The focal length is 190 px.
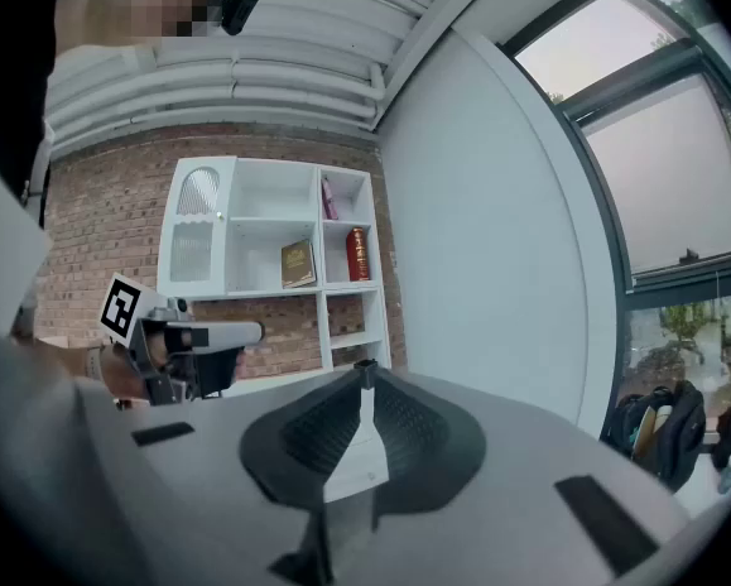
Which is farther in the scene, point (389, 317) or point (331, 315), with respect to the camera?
point (389, 317)

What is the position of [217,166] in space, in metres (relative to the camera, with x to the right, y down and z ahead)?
(-0.682, -0.568, 0.632)

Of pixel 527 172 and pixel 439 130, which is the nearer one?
pixel 527 172

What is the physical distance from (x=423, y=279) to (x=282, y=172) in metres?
1.00

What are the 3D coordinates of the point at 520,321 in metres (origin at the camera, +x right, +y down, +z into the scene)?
(0.598, 0.119, 0.613)

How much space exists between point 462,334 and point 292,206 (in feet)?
3.82

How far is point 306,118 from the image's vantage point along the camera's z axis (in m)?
1.11

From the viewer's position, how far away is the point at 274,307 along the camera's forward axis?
1007 millimetres

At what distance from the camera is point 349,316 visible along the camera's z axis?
1.18 m

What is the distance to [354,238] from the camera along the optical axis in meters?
0.94

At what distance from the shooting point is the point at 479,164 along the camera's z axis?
2.195ft

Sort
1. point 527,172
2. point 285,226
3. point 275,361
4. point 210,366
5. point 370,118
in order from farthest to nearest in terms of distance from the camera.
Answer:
point 370,118
point 275,361
point 285,226
point 527,172
point 210,366

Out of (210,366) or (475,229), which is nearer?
(210,366)

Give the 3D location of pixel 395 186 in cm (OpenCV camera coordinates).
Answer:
(22.3, -78.2, 126.3)

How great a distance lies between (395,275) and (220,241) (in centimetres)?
106.8

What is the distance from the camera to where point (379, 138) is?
4.488 ft

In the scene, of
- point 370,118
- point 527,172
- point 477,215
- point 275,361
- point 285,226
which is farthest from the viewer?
point 370,118

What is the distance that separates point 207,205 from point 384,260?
3.525ft

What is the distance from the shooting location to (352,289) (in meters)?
0.88

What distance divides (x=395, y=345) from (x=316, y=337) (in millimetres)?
550

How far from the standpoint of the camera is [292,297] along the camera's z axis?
41.28 inches

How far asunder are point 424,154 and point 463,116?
327mm

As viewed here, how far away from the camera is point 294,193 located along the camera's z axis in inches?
39.86
